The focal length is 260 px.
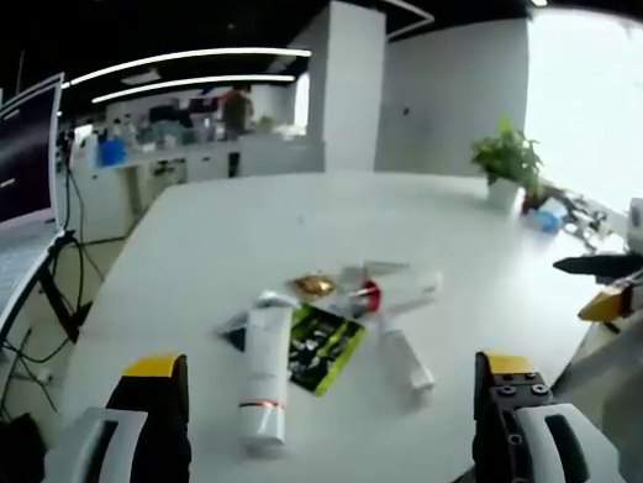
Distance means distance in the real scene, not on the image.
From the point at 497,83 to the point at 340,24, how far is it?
1.728 metres

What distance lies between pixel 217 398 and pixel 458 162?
2.960 meters

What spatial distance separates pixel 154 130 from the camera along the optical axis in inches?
150.72

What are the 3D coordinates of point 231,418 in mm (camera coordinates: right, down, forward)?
(-87, 169, 199)

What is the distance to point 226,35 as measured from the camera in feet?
9.930

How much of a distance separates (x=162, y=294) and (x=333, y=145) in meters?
2.698

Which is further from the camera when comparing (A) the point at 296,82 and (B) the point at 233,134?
(A) the point at 296,82

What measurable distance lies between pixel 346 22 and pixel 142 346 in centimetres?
310.2

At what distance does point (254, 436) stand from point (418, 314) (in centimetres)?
27.5

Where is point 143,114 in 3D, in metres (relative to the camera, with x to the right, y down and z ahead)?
(-3.477, -2.500, 3.803)

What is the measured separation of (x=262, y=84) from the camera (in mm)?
4780

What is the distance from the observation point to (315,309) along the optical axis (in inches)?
13.88

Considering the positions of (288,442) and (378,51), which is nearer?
(288,442)

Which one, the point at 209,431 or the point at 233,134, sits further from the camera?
the point at 233,134

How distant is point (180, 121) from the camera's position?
397.7 centimetres

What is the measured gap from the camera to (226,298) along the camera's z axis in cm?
36.6

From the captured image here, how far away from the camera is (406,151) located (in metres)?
3.113

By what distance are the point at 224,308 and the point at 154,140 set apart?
503.5 cm

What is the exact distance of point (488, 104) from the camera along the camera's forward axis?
1.961 meters

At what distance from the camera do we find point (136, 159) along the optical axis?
196.3 centimetres

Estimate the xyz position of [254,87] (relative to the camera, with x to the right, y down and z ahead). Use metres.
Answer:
(-1.418, -3.289, 4.760)

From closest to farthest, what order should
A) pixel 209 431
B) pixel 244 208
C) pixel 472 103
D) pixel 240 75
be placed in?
pixel 209 431 → pixel 244 208 → pixel 472 103 → pixel 240 75

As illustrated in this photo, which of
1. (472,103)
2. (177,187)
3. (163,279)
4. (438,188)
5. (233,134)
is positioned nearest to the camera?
(163,279)
